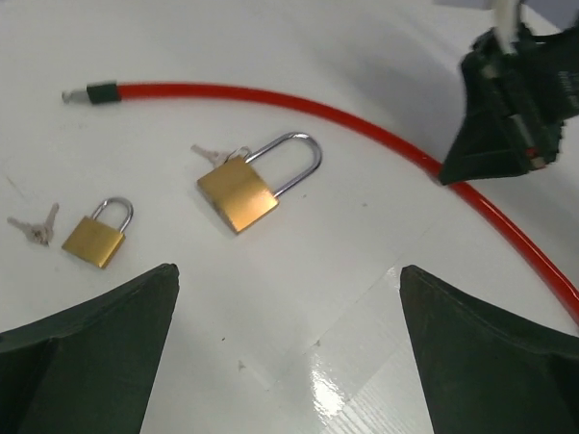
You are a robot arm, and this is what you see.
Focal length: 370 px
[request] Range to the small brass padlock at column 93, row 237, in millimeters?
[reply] Approx. 293 mm
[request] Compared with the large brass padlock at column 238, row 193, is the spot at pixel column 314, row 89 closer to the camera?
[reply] No
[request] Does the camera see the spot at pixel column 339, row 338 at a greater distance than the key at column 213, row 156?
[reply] No
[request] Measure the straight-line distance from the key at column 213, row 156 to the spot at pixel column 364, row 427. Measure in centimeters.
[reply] Approx. 25.5 cm
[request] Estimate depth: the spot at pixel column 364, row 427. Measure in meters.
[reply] Approx. 0.271 m
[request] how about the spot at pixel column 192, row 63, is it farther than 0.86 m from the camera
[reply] No
